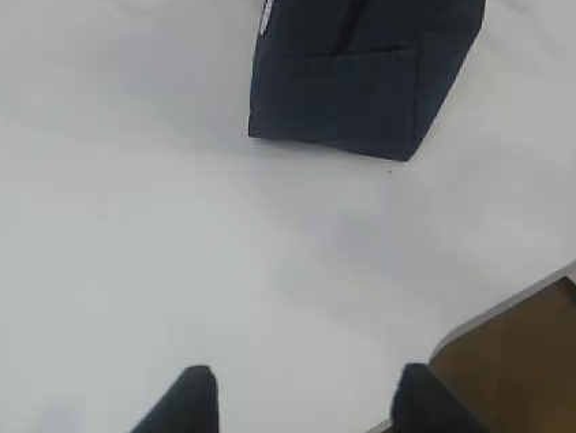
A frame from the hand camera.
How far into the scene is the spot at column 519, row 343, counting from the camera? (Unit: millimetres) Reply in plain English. The distance between the lens and the spot at column 519, row 343 is 1192 mm.
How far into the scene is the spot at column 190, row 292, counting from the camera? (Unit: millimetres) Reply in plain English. The distance between the lens and the spot at column 190, row 292 is 425 mm.
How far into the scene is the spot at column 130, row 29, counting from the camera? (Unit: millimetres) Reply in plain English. The distance between the lens and the spot at column 130, row 29 is 599 mm.
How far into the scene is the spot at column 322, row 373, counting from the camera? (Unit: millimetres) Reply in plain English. The distance between the lens and the spot at column 322, row 373 is 391 mm.
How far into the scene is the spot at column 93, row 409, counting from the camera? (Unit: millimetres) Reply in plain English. The distance between the lens and the spot at column 93, row 409 is 373 mm.
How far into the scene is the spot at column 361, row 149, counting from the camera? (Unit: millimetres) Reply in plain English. The distance between the lens and the spot at column 361, row 149 is 494 mm.
